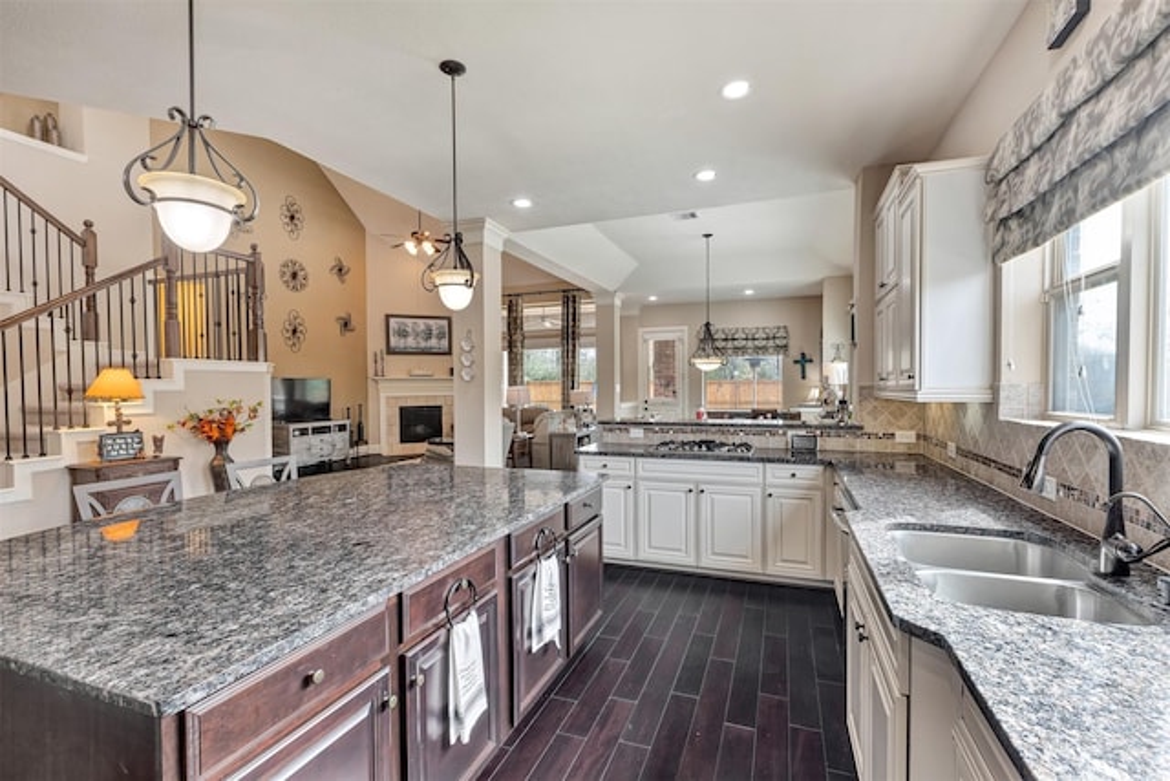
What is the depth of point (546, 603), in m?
2.06
